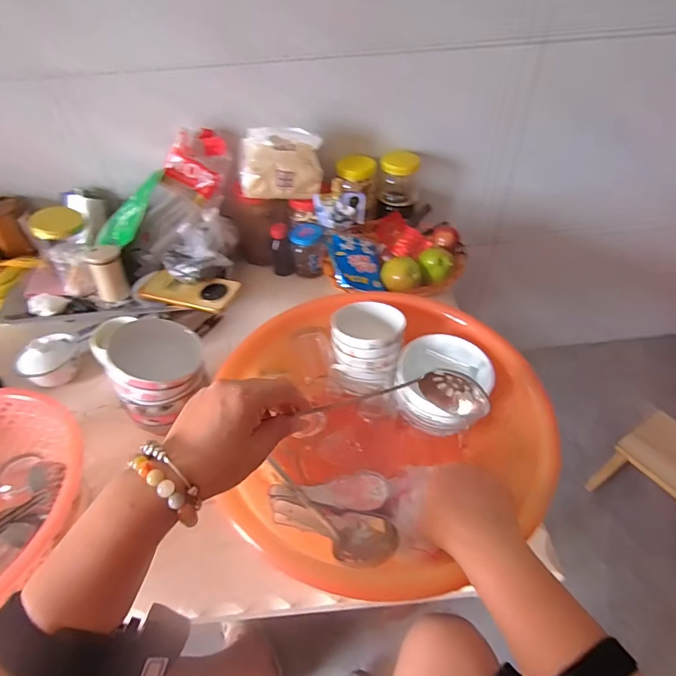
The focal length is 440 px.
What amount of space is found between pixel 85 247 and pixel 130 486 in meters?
0.612

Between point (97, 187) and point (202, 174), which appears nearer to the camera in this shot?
point (202, 174)

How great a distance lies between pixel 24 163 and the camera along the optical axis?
0.814 metres

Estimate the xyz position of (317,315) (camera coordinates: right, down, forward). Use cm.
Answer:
(-2.8, -3.1, 59.8)

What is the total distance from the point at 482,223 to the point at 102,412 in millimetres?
876

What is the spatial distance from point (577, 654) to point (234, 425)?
26.5cm

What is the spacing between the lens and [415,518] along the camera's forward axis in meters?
0.449

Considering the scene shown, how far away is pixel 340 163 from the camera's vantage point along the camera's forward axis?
836 millimetres

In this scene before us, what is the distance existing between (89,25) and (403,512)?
91.9 cm

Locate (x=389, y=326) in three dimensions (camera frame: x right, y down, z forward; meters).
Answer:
(0.068, -0.015, 0.573)

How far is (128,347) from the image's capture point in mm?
590

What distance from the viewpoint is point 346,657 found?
0.832 meters

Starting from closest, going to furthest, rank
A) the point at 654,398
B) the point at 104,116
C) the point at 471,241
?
the point at 104,116 < the point at 471,241 < the point at 654,398

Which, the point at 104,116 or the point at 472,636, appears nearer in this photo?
the point at 472,636

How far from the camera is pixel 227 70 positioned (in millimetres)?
753

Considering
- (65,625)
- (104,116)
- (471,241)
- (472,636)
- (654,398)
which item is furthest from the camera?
(654,398)

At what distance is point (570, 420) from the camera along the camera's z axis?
1.240m

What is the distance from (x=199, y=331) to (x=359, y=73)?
542 millimetres

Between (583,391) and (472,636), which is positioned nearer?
(472,636)

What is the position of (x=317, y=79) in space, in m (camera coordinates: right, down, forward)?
(-0.037, -0.465, 0.783)

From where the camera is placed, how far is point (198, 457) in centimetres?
29.1

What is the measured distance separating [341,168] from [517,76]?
0.356 meters

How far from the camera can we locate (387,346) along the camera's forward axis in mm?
549
